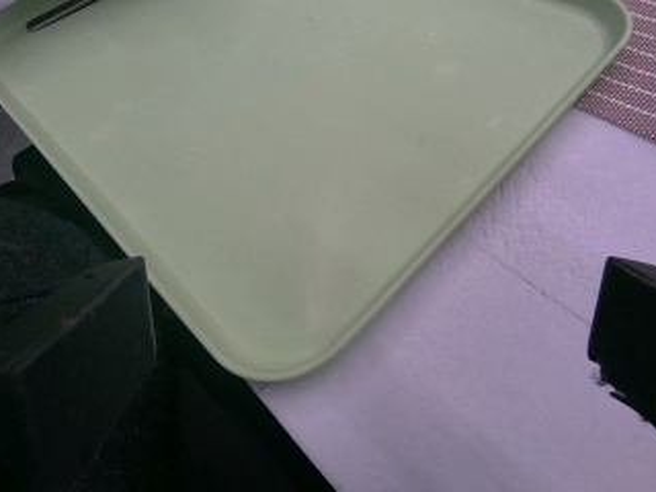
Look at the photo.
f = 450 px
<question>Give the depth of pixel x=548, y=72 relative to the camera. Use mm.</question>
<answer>227 mm or so.</answer>
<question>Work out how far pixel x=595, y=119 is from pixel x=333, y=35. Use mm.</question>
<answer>I'd say 155 mm.</answer>
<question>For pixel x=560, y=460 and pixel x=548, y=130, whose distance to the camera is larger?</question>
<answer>The farther one is pixel x=548, y=130.</answer>
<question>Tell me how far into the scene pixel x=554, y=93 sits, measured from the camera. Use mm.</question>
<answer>Somewhere near 220 mm.</answer>
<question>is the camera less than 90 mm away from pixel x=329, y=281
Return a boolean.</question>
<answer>false</answer>
